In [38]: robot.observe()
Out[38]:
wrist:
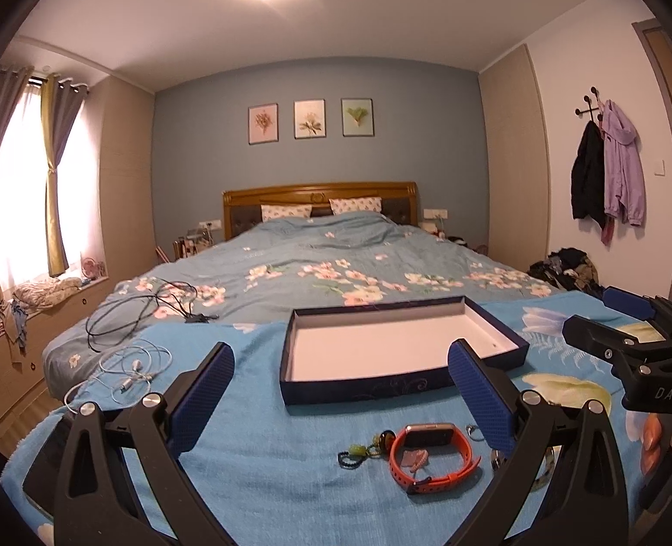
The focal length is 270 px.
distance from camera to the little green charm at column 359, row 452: 180mm
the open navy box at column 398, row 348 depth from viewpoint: 346mm
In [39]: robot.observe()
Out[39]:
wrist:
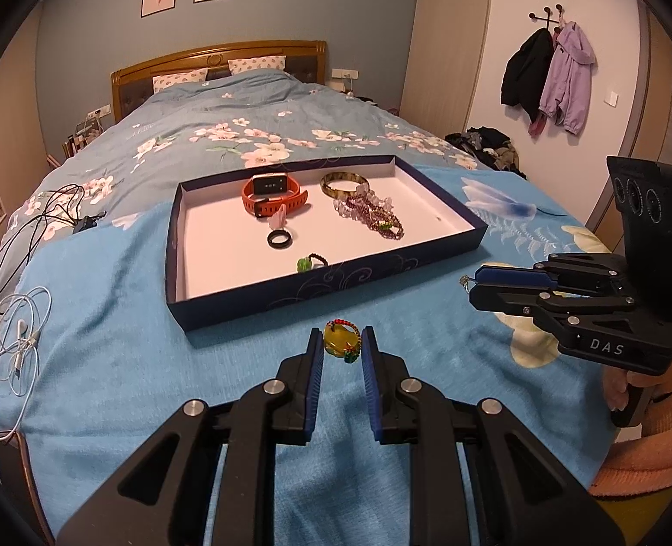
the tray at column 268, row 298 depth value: 180mm
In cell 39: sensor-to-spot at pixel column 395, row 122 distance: 1019mm
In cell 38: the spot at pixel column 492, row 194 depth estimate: 2326mm
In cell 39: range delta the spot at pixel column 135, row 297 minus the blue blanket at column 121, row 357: 38mm
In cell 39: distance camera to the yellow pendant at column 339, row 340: 123mm
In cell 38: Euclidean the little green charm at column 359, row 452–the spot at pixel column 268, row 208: 2242mm
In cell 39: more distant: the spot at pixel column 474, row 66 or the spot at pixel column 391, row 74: the spot at pixel column 391, row 74
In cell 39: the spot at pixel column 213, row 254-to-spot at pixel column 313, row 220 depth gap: 47mm
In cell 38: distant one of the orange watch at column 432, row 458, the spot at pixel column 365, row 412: the spot at pixel column 365, row 412
